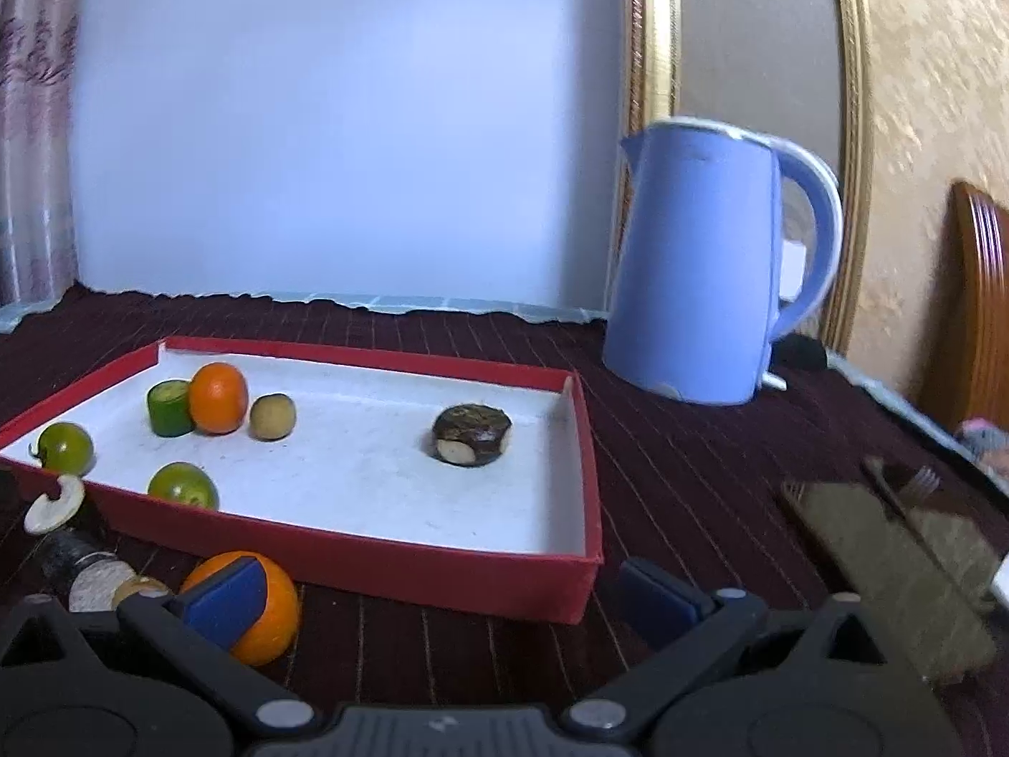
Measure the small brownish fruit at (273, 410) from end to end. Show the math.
Actual size ≈ 2.8 cm
Edge pixels: (273, 394), (273, 441)
Size in pixels = 441 − 394 = 47 px
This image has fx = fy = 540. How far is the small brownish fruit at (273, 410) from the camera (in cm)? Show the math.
Distance = focal length × actual size / size in pixels = 540 × 2.8 / 47 = 32.2 cm
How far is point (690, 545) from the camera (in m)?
0.234
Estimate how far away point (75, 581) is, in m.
0.154
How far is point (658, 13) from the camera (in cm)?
54.9
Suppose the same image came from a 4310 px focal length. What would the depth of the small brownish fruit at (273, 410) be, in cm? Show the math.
Distance = focal length × actual size / size in pixels = 4310 × 2.8 / 47 = 256.8 cm
